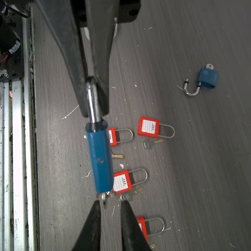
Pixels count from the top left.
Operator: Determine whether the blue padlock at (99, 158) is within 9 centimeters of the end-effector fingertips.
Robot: Yes
